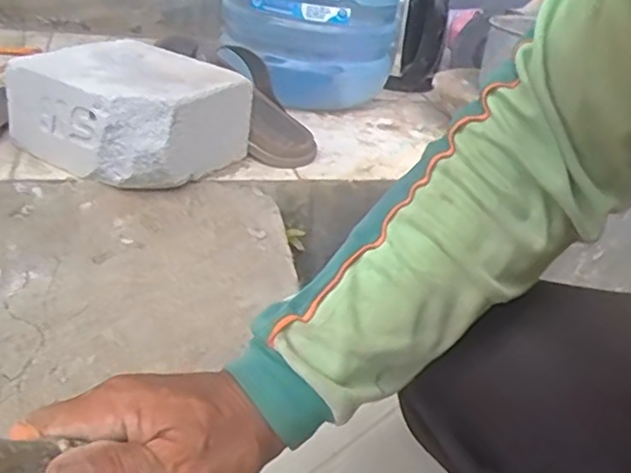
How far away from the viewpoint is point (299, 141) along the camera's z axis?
78.1cm

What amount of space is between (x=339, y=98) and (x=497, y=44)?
0.24 meters

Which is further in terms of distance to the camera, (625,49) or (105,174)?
(105,174)

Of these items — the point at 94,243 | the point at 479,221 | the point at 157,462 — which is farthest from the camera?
the point at 94,243

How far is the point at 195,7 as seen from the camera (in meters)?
1.20

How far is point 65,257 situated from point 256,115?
0.28 meters

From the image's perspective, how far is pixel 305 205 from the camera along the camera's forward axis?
0.76m

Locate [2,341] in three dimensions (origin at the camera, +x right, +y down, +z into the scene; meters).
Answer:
(-0.255, 0.086, 0.536)

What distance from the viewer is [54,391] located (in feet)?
1.69

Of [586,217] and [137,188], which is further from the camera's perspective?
[137,188]

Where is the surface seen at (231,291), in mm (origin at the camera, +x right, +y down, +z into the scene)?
(-79, 51, 624)

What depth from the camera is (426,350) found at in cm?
37.9

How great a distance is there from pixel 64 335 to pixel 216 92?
0.29 meters

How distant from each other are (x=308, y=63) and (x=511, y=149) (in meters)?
0.63

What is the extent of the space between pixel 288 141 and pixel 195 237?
19.1 centimetres

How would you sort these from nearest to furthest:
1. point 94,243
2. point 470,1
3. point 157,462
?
1. point 157,462
2. point 94,243
3. point 470,1

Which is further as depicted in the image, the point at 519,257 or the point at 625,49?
the point at 519,257

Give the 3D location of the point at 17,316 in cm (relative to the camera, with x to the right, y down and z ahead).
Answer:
(-25.1, 6.7, 55.2)

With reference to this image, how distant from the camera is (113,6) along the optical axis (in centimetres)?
114.9

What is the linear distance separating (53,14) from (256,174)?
0.63 meters

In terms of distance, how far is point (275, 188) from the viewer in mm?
738

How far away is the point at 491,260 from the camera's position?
36.9cm

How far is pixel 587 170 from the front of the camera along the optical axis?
1.224 feet
